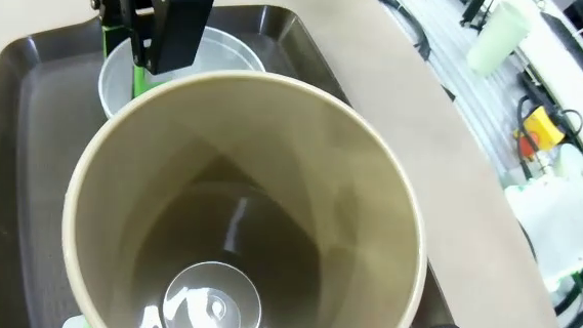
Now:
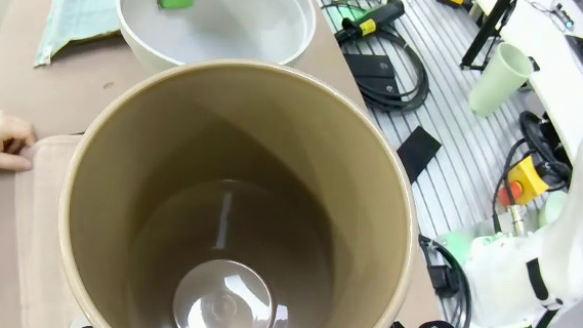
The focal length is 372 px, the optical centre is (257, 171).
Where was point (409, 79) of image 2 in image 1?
[409, 36]
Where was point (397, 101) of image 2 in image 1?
hidden
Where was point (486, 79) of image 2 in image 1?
[486, 36]
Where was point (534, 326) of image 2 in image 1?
[580, 272]
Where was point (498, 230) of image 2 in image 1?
[529, 176]
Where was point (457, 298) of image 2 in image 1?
hidden
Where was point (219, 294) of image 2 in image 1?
moved
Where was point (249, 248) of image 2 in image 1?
moved
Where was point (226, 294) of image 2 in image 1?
moved
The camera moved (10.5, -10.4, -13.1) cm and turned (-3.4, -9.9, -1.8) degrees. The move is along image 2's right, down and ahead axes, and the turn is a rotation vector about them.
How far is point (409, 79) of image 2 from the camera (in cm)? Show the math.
Same point in image 1: (409, 36)
Lens distortion: too large to triangulate
Depth by eye ≈ 72.5 cm
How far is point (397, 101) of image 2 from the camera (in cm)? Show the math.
Same point in image 1: hidden, so can't triangulate
Depth by eye ≈ 68.1 cm
